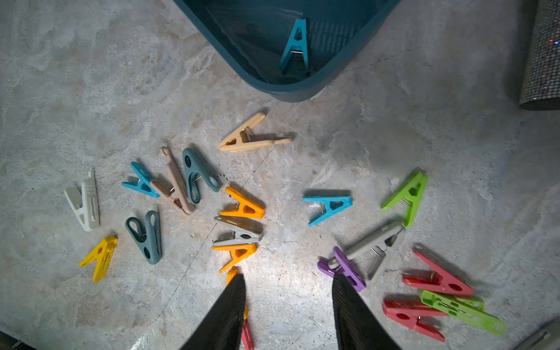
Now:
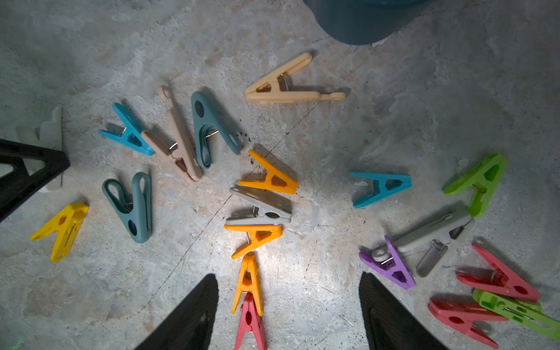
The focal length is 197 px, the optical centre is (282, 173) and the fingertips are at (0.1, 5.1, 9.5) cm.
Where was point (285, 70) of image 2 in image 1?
[245, 126]
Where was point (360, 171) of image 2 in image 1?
[311, 196]
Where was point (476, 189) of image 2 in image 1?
[406, 203]
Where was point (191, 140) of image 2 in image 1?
[185, 183]
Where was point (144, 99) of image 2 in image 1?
[151, 156]
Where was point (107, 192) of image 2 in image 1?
[128, 227]
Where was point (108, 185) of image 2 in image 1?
[129, 222]
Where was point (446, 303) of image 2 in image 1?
[395, 302]
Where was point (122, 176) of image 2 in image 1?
[140, 214]
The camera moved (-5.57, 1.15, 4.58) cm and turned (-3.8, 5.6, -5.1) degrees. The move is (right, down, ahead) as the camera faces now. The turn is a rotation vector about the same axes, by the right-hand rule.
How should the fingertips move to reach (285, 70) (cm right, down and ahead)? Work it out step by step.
Match in image 1: (245, 126)
Lens distortion: small
With the camera's turn undone = (245, 126) rotated by (3.8, -5.6, 5.1) degrees = (229, 107)
Parallax in x = 229 - 285 = -56 px
Pixels from centre = 229 - 282 = -53 px
Depth = (focal length × move right - pixels from centre × move ahead) / parallax = (197 × (-5.57) - (-53) × 4.58) / (-56) = (-1097.29 - (-242.74)) / (-56) = -854.55 / (-56) = 15.3 cm
Right of the camera ≈ 0.3 cm
Down from the camera ≈ -7.5 cm
Offset = (right, down, depth) - fingertips = (0.3, -7.5, 15.3) - (0.1, 5.1, 9.5) = (0.2, -12.6, 5.8) cm
Would the fingertips close on that exact spot? no
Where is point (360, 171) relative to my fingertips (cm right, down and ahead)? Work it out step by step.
Match in image 1: (311, 196)
Lens distortion: small
With the camera's turn undone = (311, 196) rotated by (3.8, -5.6, 5.1) degrees = (290, 184)
Parallax in x = 290 - 360 = -70 px
Pixels from centre = 290 - 282 = 8 px
Depth = (focal length × move right - pixels from centre × move ahead) / parallax = (197 × (-5.57) - 8 × 4.58) / (-70) = (-1097.29 - 36.64) / (-70) = -1133.93 / (-70) = 16.2 cm
Right of the camera = (x - centre x) × depth / focal length = (360 - 282) × 16.2 / 197 = 6.4 cm
Down from the camera = (y - centre y) × depth / focal length = (171 - 173) × 16.2 / 197 = -0.2 cm
Offset = (right, down, depth) - fingertips = (6.4, -0.2, 16.2) - (0.1, 5.1, 9.5) = (6.3, -5.3, 6.7) cm
Would the fingertips close on that exact spot? no
